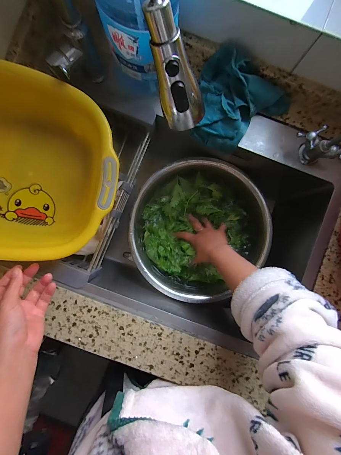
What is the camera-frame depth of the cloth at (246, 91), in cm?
40.2
